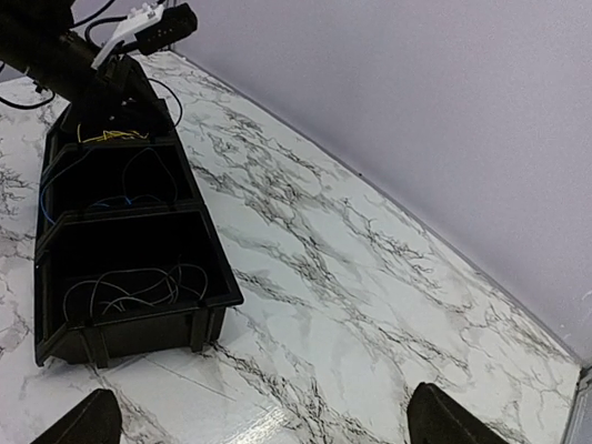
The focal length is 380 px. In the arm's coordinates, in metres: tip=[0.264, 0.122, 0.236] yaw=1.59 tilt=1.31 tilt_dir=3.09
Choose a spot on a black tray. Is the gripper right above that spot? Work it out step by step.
Black tray: at (167, 239)
Spot straight below the gripper: below the picture
Gap right in the picture ≈ -0.053 m
Gap up in the picture ≈ 0.235 m
Picture right, in the arm's axes = (cos(yaw), sin(yaw)) = (cos(1.59), sin(1.59)) = (-0.019, 1.000)
Picture up, in the arm's axes = (-sin(yaw), cos(yaw)) = (-1.000, -0.019)
Move = gap right · picture right + gap up · picture up = -0.053 · (-0.019, 1.000) + 0.235 · (-1.000, -0.019) = (-0.234, -0.057) m
New position = tip + move = (0.264, 0.122) + (-0.234, -0.057) = (0.030, 0.065) m
Distance to move = √((-0.234)² + (-0.057)²) = 0.241 m
Lined up (within 0.02 m)? 0.241 ≥ 0.02, so no
